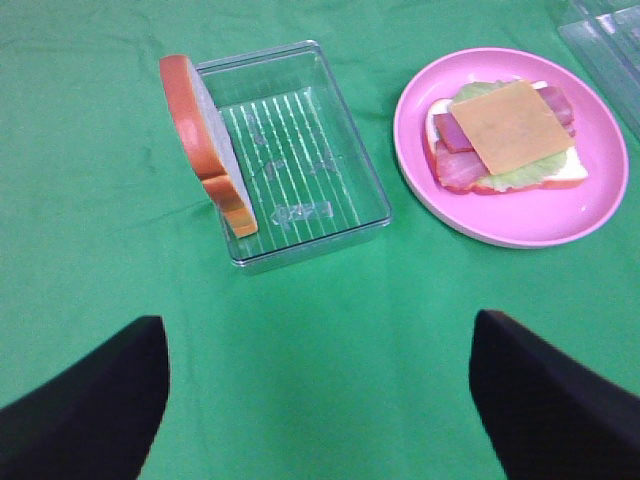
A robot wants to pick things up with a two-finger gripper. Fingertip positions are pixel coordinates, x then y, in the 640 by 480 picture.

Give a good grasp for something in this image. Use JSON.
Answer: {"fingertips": [[158, 124], [217, 111]]}

